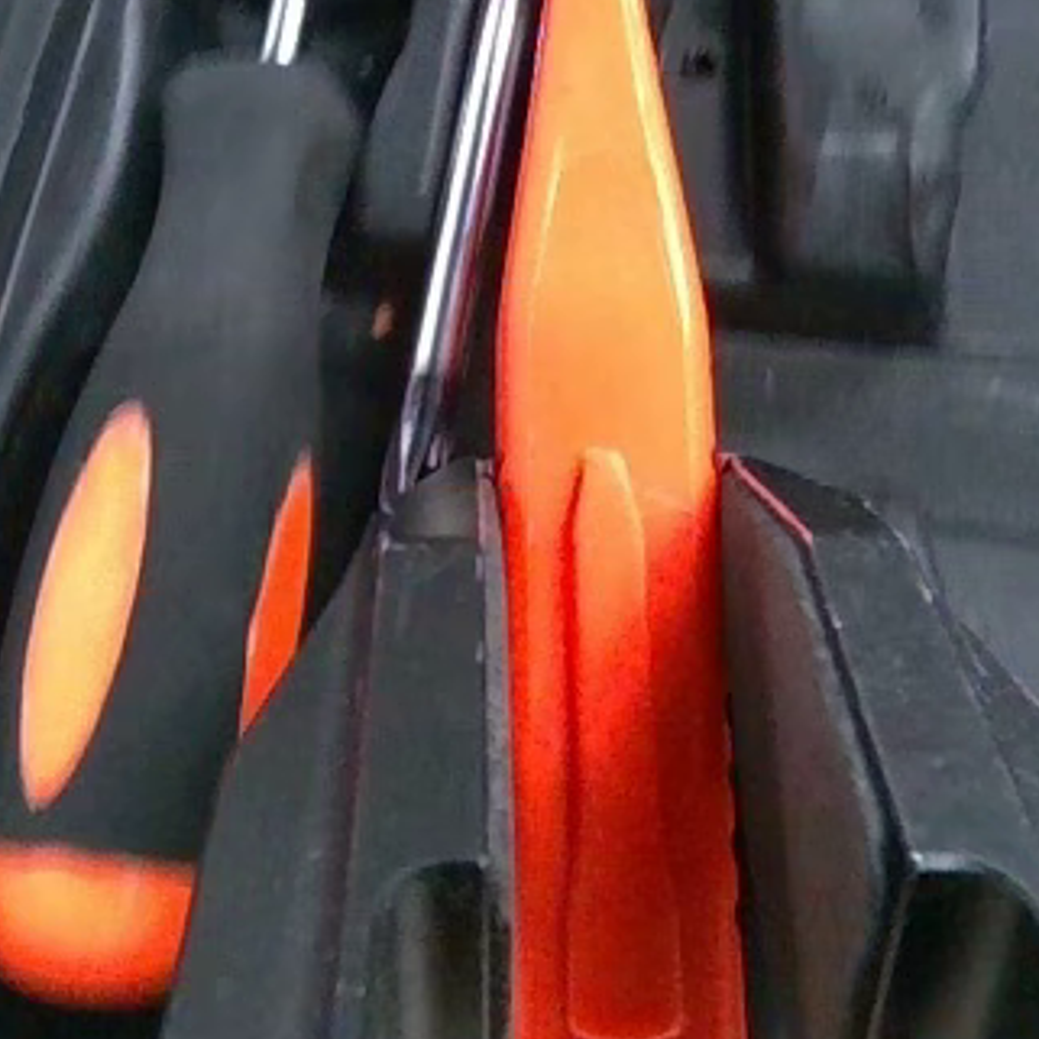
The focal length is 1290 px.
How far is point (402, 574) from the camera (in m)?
0.080
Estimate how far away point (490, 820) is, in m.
0.061
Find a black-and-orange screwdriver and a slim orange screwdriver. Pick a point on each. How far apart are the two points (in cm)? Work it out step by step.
Black-and-orange screwdriver: at (127, 626), depth: about 9.8 cm
Slim orange screwdriver: at (606, 241), depth: about 9.5 cm
Gap in the image plane: about 4.6 cm
Depth gap = 9.8 - 9.5 = 0.3 cm
Distance = sqrt(gap in the image plane^2 + depth gap^2) = sqrt(4.6^2 + 0.3^2) = 4.6 cm
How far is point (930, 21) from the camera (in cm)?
11.9
